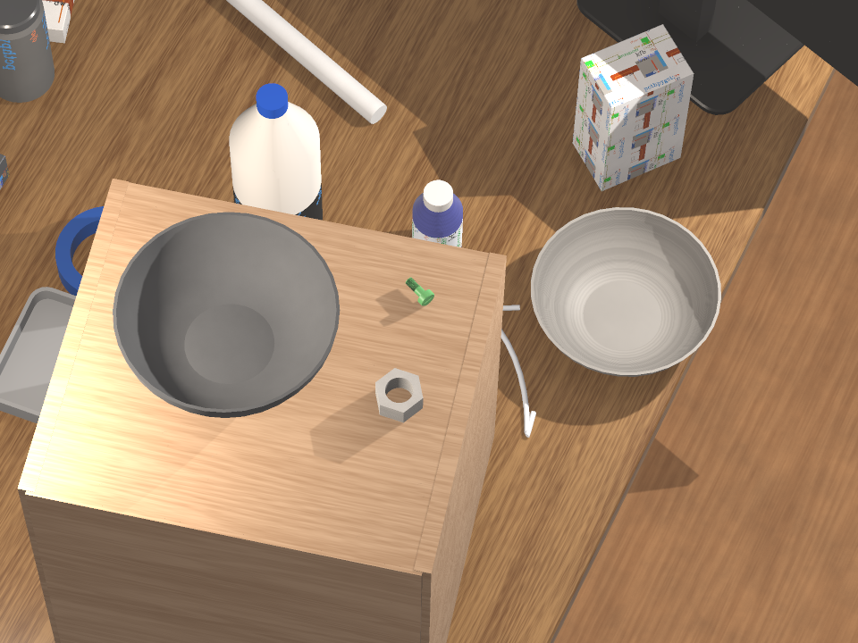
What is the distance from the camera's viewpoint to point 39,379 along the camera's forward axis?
3.235m

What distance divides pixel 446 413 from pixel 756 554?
1.178 meters

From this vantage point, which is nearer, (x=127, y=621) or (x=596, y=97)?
(x=127, y=621)

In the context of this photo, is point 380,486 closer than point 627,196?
Yes

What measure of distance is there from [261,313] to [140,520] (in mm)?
221

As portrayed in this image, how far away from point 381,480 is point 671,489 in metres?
1.215

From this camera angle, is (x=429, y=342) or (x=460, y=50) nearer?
(x=429, y=342)

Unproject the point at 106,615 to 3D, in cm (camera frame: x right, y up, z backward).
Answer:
(-30.0, -27.4, -298.2)

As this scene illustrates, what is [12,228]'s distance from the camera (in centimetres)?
332.0

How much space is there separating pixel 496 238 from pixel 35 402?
1.656 feet

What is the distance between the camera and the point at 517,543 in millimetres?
3160

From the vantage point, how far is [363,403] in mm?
2813

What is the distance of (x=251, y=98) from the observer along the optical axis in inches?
133.71

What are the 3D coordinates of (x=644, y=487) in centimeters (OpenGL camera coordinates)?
(26.6, -20.4, -394.4)

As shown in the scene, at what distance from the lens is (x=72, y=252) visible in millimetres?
3299

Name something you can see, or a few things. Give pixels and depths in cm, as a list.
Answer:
- bolt (420, 292): 285.2 cm
- bowl (226, 314): 284.8 cm

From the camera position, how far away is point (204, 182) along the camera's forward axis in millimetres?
3348

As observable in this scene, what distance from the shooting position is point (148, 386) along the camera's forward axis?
2744mm
